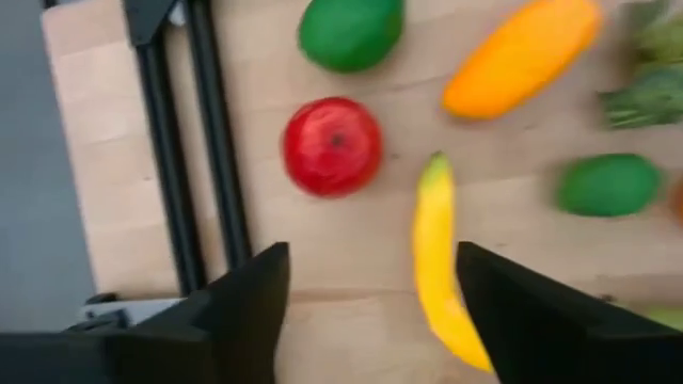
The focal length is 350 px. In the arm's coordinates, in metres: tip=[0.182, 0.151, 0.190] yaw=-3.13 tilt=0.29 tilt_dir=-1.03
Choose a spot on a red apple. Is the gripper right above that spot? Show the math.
Red apple: at (333, 137)
Spot straight below the gripper: (390, 194)
Gap right in the image ≈ -0.038 m
Gap up in the image ≈ 0.046 m
Image right, in the arm's axes = (cos(yaw), sin(yaw)) = (cos(-3.13), sin(-3.13)) = (-1.000, -0.012)
Image up, in the arm's axes = (-sin(yaw), cos(yaw)) = (0.012, -1.000)
Move = gap right × image right + gap up × image up = -0.038 × (-1.000, -0.012) + 0.046 × (0.012, -1.000) = (0.039, -0.046) m
New position = tip + move = (0.182, 0.151) + (0.039, -0.046) = (0.221, 0.105) m
Distance to move = √(0.039² + (-0.046)²) = 0.060 m
Lined up (within 0.02 m)? 0.060 ≥ 0.02, so no
